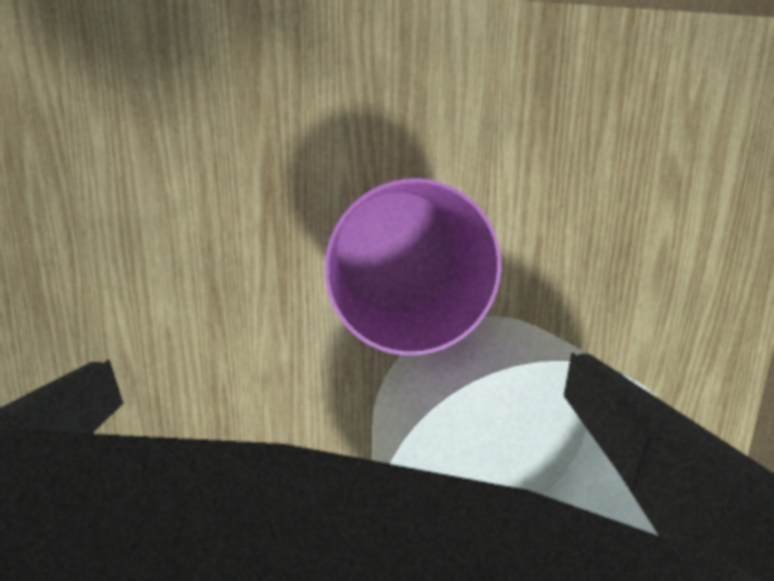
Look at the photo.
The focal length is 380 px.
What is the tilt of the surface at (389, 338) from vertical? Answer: 1 degree.
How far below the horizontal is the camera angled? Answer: 77 degrees.
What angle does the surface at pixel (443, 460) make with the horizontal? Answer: 0 degrees.
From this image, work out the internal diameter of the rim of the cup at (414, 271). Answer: 89 mm.
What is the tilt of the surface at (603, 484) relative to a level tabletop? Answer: 88 degrees.
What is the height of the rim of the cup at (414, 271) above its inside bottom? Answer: 82 mm.
